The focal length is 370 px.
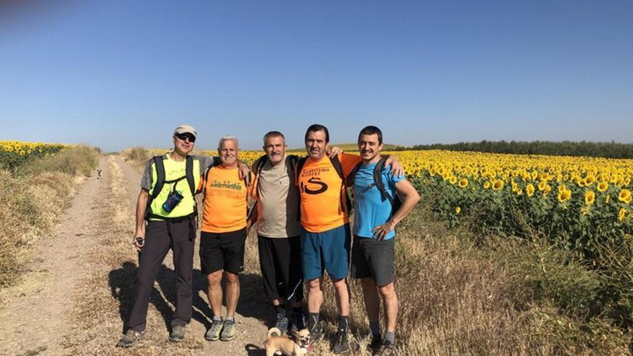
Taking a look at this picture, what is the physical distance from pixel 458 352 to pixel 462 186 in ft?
18.2

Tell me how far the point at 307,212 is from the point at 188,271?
5.38ft

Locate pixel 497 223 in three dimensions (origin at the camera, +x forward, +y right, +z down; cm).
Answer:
(723, 353, 88)

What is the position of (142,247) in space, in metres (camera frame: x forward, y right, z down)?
(4.11, -1.93, 0.77)

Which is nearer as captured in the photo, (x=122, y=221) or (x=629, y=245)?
(x=629, y=245)

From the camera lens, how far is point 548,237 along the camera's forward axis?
630 cm

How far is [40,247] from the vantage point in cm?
764

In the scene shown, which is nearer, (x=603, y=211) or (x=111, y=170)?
(x=603, y=211)

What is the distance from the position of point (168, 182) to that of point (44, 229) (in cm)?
686

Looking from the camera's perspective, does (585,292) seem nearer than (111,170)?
Yes

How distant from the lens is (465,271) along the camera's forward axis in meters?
4.62

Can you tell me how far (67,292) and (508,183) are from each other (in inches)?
350

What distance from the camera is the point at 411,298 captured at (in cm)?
409

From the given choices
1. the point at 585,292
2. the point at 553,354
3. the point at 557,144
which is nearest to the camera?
the point at 553,354

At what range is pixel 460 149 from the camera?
160 feet

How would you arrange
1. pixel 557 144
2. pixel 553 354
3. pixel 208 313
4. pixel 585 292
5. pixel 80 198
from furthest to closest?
pixel 557 144 → pixel 80 198 → pixel 208 313 → pixel 585 292 → pixel 553 354

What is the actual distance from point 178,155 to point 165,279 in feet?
9.55

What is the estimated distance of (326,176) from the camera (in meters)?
3.72

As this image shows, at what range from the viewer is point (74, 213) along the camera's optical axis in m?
11.4

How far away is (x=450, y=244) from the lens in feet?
19.2

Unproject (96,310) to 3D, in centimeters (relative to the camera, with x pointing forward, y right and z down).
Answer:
(470, -279, 168)

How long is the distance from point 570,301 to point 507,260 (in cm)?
113

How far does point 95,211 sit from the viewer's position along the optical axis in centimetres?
1160
